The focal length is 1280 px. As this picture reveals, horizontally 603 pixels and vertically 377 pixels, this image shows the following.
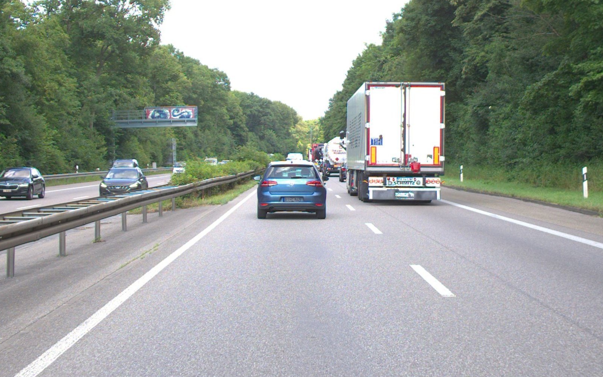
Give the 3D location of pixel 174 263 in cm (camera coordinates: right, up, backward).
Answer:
(-178, -105, -1802)

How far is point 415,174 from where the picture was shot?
4095 centimetres

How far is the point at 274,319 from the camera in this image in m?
12.0

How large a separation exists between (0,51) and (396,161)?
122 ft

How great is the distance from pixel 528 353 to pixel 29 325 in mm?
4586

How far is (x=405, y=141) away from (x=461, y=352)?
102ft

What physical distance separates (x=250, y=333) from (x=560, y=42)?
42339mm

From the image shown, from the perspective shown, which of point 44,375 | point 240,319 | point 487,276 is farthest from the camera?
point 487,276

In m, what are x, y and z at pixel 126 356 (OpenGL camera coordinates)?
(-1.33, -1.27, -9.79)

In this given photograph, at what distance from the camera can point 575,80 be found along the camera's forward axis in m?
53.2

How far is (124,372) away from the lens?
912 centimetres

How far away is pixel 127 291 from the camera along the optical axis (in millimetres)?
14421

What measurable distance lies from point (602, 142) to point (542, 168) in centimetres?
725

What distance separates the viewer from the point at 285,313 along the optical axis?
1253 cm

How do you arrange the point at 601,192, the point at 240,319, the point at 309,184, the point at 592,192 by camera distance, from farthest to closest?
the point at 592,192 > the point at 601,192 > the point at 309,184 > the point at 240,319

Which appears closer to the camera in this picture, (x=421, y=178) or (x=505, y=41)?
(x=421, y=178)

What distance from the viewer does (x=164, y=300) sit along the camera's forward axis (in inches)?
533

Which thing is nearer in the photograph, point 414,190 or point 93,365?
point 93,365

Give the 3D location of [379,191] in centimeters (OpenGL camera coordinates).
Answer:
(262, -11, -4315)

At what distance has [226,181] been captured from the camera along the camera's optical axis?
50.6m

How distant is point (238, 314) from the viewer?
1241 cm

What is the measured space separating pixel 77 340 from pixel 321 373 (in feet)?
8.33

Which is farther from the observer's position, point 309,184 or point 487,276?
point 309,184
